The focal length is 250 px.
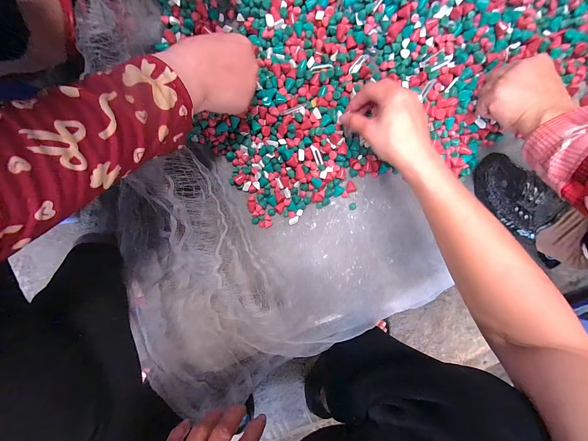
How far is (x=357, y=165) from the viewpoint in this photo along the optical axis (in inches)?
14.13

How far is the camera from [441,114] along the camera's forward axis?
1.195 ft

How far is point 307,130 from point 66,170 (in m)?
0.271

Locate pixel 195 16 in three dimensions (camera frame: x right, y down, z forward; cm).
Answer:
(-13.3, -27.5, 33.7)

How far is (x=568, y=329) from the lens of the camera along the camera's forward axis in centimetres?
20.5

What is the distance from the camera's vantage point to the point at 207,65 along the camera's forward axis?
0.242 metres

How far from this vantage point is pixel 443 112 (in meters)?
0.364

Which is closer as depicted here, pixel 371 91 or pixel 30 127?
pixel 30 127

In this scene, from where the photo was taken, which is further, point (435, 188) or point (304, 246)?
point (304, 246)

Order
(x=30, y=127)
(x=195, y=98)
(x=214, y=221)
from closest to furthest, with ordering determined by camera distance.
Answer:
1. (x=30, y=127)
2. (x=195, y=98)
3. (x=214, y=221)

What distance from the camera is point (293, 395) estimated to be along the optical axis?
1.785 ft

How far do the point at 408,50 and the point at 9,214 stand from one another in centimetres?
45.5

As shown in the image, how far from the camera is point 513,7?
0.341m

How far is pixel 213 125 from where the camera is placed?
1.146 ft

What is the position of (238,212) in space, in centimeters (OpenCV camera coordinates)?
(-7.9, -1.2, 35.9)

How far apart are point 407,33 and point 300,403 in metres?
0.706

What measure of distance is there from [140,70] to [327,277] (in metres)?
0.313

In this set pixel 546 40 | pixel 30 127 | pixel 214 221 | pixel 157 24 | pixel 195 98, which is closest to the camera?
pixel 30 127

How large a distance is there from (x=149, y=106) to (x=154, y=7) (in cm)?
22.2

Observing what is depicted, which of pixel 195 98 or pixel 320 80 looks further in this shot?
pixel 320 80

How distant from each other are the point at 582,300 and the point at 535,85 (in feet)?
1.871

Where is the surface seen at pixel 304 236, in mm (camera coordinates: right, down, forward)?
(16, 25, 378)

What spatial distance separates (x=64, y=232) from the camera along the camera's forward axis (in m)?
0.482
